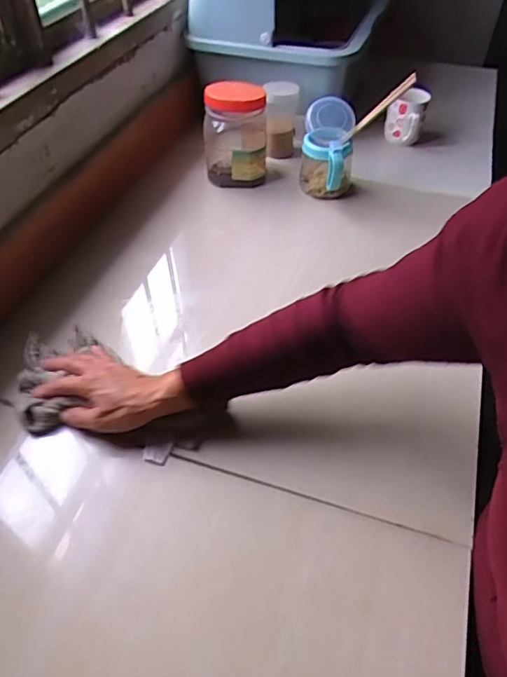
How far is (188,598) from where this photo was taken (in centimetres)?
43.6

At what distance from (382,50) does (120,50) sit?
0.69 meters

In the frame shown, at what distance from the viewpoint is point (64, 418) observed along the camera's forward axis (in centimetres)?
54.5

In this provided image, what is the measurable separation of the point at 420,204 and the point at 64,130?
0.57 meters

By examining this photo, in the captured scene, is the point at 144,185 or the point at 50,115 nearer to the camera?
the point at 50,115

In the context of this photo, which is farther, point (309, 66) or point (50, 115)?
point (309, 66)

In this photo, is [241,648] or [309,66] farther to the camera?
[309,66]

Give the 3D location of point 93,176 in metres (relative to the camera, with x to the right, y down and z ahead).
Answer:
(-0.253, -0.257, 0.809)

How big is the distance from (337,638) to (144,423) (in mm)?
261

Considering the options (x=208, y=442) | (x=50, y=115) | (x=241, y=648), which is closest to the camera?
(x=241, y=648)

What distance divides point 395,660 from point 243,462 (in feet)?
0.70

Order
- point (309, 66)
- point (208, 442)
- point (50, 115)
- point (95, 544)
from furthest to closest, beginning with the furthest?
point (309, 66)
point (50, 115)
point (208, 442)
point (95, 544)

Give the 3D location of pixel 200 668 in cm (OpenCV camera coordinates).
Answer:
(-4.2, 26.1, 40.4)

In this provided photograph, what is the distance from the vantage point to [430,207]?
0.86 meters

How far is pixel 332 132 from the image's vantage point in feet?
2.77

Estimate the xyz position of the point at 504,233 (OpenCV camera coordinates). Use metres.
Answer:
(0.117, -0.049, 0.239)

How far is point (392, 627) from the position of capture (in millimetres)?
421

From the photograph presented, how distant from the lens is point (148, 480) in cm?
50.7

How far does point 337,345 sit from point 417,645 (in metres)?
0.26

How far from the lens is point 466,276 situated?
273mm

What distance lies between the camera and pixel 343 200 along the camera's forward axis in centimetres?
85.2

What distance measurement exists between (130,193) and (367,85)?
2.079 ft

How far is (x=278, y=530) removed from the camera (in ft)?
1.55
